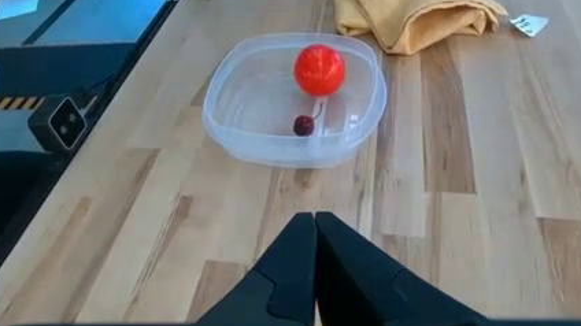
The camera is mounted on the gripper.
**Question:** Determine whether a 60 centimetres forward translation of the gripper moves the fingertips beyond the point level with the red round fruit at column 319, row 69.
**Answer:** Yes.

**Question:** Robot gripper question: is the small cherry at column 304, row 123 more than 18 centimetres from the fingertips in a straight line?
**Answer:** Yes.

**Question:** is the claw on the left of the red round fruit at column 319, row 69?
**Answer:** Yes.

